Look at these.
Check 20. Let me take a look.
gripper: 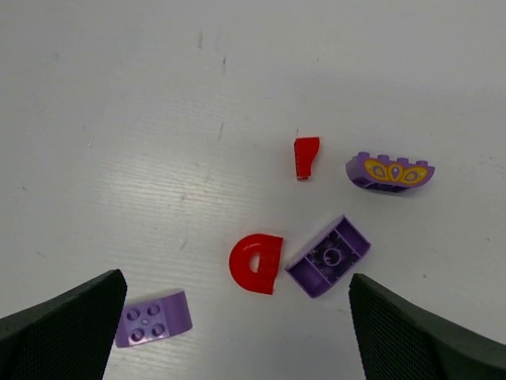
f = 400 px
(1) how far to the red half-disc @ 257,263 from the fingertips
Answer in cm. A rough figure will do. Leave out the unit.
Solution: 17
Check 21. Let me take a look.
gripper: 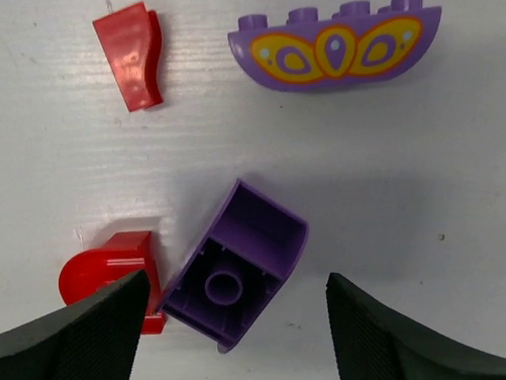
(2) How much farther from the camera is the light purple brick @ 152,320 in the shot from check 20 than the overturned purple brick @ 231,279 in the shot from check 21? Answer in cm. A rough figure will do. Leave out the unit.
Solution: 17
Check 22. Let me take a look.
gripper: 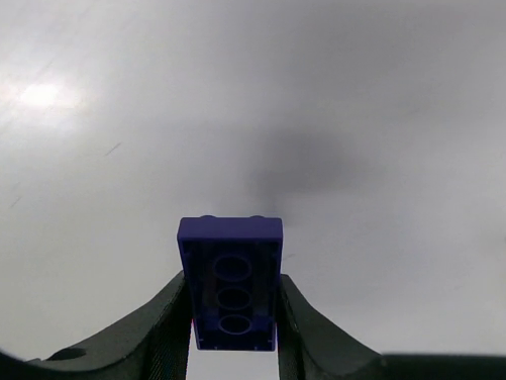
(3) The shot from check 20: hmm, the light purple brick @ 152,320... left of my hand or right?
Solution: left
